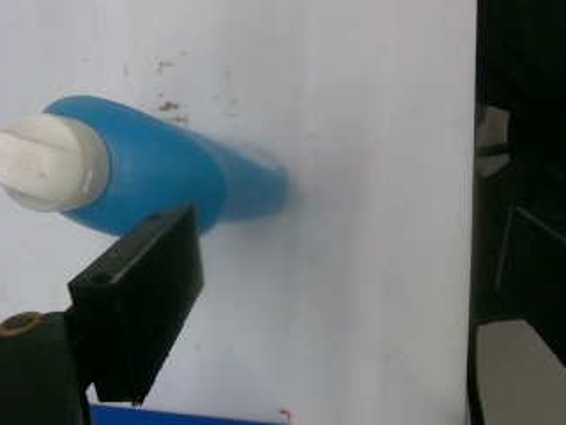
the point at (6, 87) depth estimate: 0.352 m
the point at (191, 96)–the point at (437, 78) distance: 0.193 m
closest between the point at (416, 402) and the point at (547, 261): the point at (547, 261)
3D distance between the point at (416, 402) and the point at (547, 261): 0.268 m
the point at (13, 183) distance from lens: 0.126 m
the point at (13, 183) / the point at (6, 87) distance: 0.293 m
measured depth of the point at (191, 96): 0.317 m
